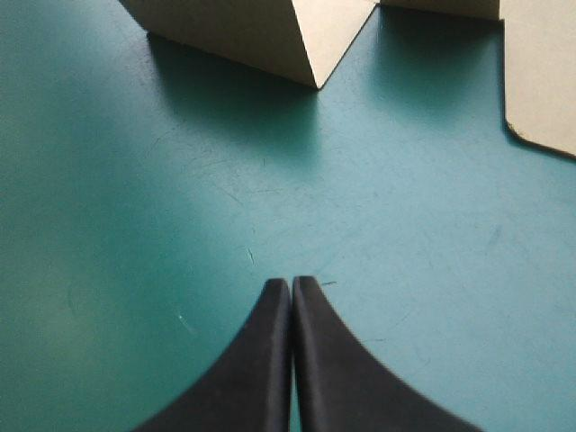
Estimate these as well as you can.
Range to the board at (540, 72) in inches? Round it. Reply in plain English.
It's about 13 in away.

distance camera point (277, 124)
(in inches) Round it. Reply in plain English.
It's roughly 13 in from the lens.

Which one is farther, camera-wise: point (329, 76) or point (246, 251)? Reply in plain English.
point (329, 76)

